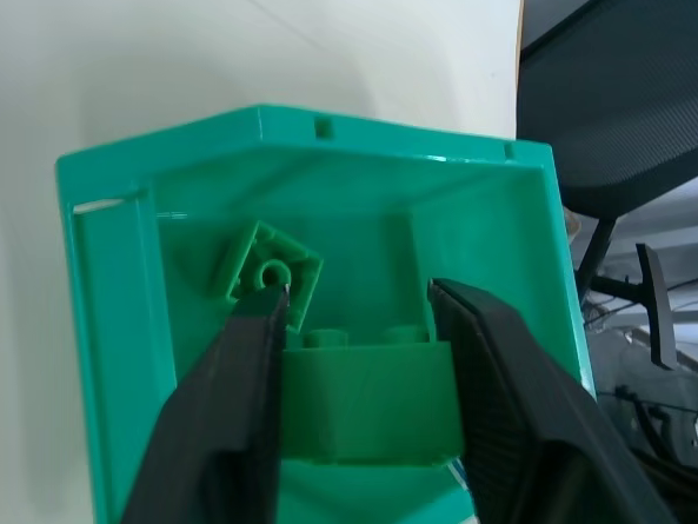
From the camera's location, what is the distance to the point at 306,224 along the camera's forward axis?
20.4 cm

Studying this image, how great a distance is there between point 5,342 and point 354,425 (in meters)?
0.110

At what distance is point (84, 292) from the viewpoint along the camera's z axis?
0.367ft

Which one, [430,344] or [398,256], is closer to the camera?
[430,344]

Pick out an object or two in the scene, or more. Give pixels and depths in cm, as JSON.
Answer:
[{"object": "green block", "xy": [367, 402], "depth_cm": 7.9}, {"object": "teal bin", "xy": [113, 365], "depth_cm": 10.9}]

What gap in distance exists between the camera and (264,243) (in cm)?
16.8

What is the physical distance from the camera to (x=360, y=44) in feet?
0.843

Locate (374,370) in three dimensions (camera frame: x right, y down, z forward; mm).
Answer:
(4, 19, 80)

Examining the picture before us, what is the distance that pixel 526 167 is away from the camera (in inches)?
7.28

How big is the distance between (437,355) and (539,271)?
0.455 feet

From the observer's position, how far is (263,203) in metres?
0.171

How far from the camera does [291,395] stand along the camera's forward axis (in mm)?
81

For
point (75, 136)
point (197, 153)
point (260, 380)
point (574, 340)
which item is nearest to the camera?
point (260, 380)

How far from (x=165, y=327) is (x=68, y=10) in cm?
12.9

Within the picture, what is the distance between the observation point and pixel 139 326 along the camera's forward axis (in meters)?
0.106

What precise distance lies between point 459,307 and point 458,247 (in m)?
0.153

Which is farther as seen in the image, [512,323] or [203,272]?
[203,272]

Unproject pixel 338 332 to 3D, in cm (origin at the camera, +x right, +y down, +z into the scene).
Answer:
(-0.2, 1.4, 9.4)
